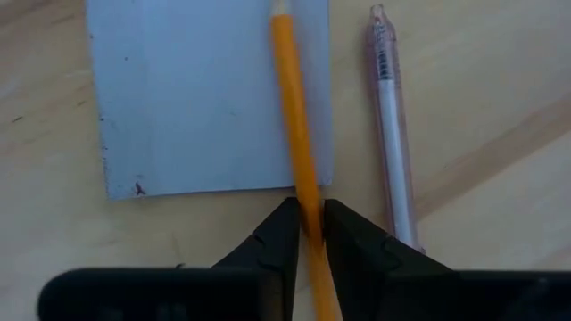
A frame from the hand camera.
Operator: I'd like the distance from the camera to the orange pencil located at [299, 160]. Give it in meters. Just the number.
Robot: 0.099
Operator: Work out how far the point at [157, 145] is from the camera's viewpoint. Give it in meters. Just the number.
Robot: 0.097
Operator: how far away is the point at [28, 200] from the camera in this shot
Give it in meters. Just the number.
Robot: 0.097
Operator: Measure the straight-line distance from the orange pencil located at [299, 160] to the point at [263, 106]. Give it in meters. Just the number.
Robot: 0.022
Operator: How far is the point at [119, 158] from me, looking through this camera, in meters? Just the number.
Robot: 0.095
